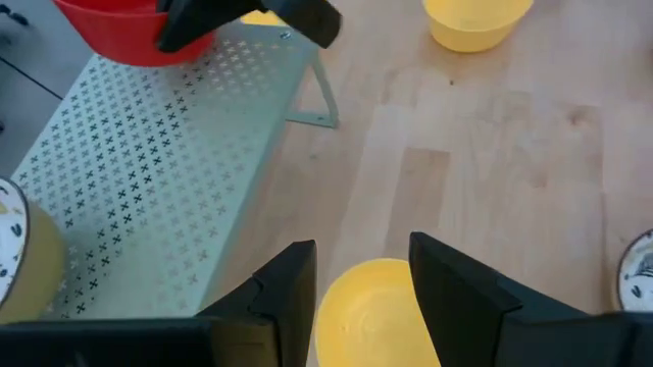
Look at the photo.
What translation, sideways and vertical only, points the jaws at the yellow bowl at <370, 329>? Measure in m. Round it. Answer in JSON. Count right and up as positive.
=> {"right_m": 0.03, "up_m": -0.17}
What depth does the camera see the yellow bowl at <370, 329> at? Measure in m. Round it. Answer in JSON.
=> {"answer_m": 0.30}
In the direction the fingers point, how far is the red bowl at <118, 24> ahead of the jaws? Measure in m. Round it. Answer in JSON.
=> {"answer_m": 0.14}
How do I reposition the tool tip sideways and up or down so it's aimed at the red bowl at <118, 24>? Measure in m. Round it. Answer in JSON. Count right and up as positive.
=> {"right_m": -0.15, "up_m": 0.08}
